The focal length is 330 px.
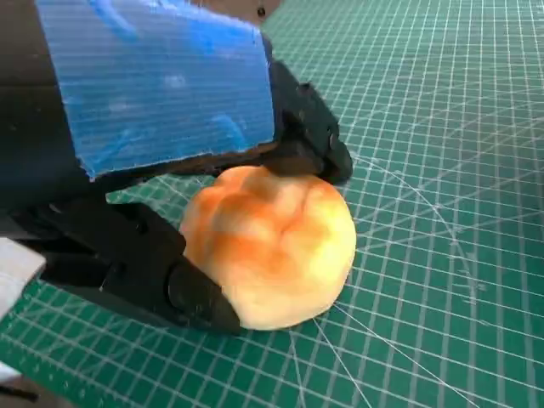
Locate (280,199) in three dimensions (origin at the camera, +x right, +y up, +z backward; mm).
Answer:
(3, 2, -119)

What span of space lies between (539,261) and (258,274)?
12.6cm

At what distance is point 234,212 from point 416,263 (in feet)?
0.299

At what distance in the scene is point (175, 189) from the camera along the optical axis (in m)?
0.210

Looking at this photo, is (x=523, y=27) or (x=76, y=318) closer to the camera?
(x=76, y=318)

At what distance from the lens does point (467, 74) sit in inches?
9.63

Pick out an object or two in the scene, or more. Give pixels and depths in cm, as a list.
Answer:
- round golden bread bun (272, 241): 11.3 cm

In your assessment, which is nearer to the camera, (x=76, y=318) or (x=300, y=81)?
(x=76, y=318)

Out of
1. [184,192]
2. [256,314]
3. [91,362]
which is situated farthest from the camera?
[184,192]

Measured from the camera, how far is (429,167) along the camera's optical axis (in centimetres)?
19.0

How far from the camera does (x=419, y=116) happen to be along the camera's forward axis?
22.2 centimetres

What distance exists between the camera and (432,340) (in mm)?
131

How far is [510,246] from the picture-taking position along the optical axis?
5.95 inches

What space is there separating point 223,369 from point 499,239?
0.138 metres

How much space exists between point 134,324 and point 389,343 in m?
0.113

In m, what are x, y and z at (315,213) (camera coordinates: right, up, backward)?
(0.016, -0.003, -0.119)

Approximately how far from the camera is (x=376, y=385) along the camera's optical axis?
0.124m

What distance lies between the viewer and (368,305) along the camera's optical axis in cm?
14.4
